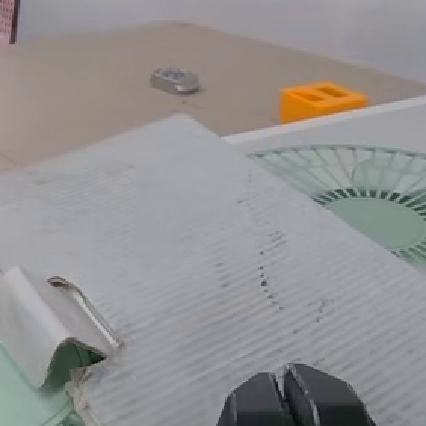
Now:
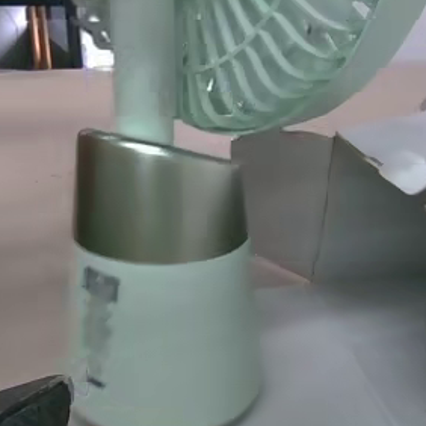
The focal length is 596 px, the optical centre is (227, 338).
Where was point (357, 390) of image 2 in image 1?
out of view
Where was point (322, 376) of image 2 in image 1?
out of view
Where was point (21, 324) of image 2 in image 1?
out of view
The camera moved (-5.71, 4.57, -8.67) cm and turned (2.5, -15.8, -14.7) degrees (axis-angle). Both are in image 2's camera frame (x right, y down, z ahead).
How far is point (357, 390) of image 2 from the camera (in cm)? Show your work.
Match in image 1: out of view, so can't triangulate
Depth ≈ 25.1 cm
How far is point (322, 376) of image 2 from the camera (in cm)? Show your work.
Match in image 1: out of view, so can't triangulate
Depth ≈ 25.8 cm
